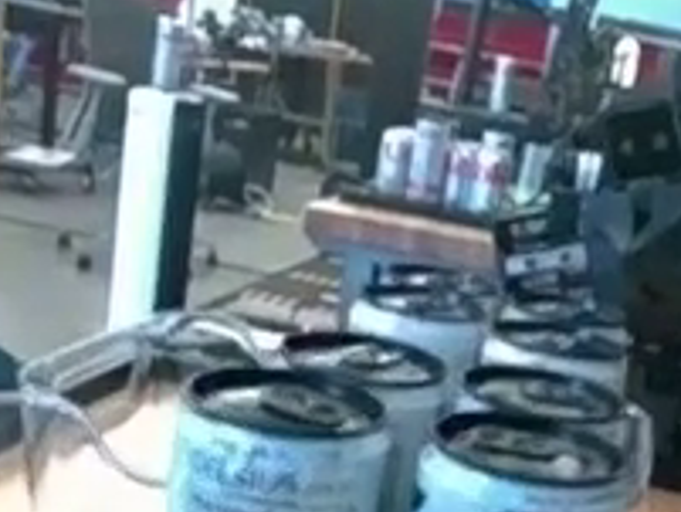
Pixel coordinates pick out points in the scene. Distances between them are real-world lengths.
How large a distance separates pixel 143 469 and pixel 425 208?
1.286 metres

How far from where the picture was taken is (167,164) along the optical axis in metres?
2.651

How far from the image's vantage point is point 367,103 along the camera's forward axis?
4.786 m

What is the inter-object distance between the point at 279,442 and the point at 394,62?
4.520 metres

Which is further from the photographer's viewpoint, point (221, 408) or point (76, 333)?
point (76, 333)

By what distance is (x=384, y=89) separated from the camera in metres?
4.745

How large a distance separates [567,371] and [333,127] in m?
4.540

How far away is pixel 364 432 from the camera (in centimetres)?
28.9

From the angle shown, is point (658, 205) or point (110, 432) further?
point (110, 432)

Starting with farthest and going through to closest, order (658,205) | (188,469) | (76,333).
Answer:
1. (76,333)
2. (658,205)
3. (188,469)

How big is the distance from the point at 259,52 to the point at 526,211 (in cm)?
443.9

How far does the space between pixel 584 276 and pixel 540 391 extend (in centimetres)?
26.6

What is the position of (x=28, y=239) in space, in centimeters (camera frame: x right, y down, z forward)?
(-122.4, -5.1, 489.4)

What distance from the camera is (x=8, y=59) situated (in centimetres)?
540.8

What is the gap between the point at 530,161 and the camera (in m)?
1.988

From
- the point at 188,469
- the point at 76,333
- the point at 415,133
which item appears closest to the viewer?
the point at 188,469

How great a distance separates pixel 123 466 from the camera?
0.649 m

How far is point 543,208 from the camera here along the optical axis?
2.034ft

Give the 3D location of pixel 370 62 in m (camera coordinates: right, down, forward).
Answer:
(0.150, -0.794, 4.758)

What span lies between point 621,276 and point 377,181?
1452 millimetres

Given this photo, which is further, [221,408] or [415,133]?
[415,133]

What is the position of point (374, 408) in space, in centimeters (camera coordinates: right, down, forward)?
(1.0, 4.2, 30.9)

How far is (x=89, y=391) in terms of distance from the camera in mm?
754
